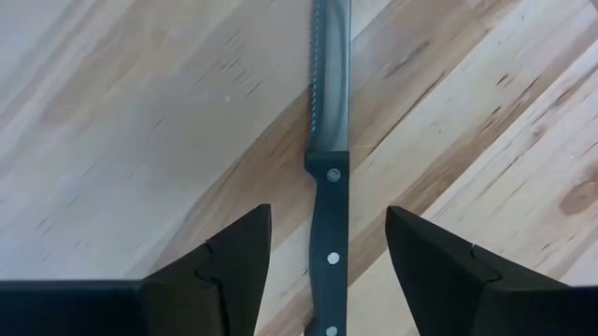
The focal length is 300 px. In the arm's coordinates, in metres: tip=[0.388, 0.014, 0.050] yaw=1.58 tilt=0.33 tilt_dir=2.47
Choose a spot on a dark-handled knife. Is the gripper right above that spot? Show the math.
Dark-handled knife: pixel (327, 153)
Spot straight below the gripper: (304, 202)
Gap right in the picture ≈ 0.008 m
Gap up in the picture ≈ 0.025 m
Picture right, in the arm's axes = (cos(yaw), sin(yaw)) = (cos(1.58), sin(1.58)) = (-0.009, 1.000)
Picture up, in the arm's axes = (-sin(yaw), cos(yaw)) = (-1.000, -0.009)
Move = gap right × picture right + gap up × picture up = 0.008 × (-0.009, 1.000) + 0.025 × (-1.000, -0.009) = (-0.025, 0.008) m
Goal = tip + move = (0.388, 0.014) + (-0.025, 0.008) = (0.363, 0.022) m
Length of the move = √((-0.025)² + 0.008²) = 0.026 m
Lined up (within 0.02 m)? 0.026 ≥ 0.02, so no
